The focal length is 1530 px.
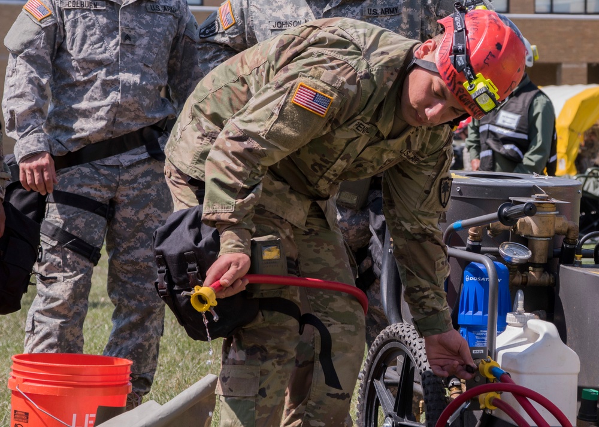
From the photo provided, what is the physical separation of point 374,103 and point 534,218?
1520 mm

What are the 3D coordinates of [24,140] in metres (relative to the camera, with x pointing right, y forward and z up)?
(-1.25, 6.95, 0.33)

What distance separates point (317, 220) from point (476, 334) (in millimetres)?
953

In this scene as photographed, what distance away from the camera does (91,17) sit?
7.35 metres

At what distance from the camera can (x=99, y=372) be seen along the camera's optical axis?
551cm

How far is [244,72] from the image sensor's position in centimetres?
524

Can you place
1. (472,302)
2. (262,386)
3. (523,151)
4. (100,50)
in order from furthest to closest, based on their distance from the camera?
(523,151) → (100,50) → (472,302) → (262,386)

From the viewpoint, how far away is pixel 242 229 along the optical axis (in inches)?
186

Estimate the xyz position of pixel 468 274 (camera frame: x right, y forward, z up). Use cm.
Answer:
(69, 625, -25)

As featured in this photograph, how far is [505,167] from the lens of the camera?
13.0 meters

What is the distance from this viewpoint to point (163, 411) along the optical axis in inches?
163

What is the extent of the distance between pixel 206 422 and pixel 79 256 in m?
2.62

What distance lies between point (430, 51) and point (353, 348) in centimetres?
122

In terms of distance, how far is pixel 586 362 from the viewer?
5.76m

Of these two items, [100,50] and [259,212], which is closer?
[259,212]

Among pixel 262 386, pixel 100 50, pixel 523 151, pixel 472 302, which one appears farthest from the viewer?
pixel 523 151

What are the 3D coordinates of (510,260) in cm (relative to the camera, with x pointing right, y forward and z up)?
(82, 595, -18)

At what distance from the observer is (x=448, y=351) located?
5.69 metres

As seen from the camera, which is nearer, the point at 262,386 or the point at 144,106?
the point at 262,386

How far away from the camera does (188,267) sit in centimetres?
482

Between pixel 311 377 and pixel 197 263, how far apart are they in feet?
3.27

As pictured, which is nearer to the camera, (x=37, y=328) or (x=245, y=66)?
(x=245, y=66)

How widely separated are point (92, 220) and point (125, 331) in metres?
0.61
